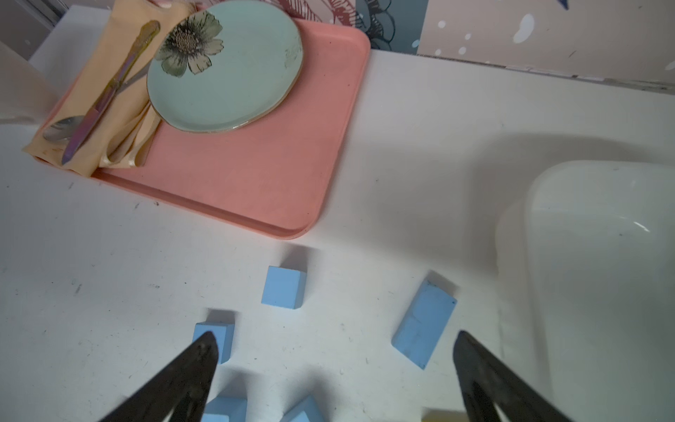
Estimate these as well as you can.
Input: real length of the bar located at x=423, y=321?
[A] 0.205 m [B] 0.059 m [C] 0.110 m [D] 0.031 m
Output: [B] 0.059 m
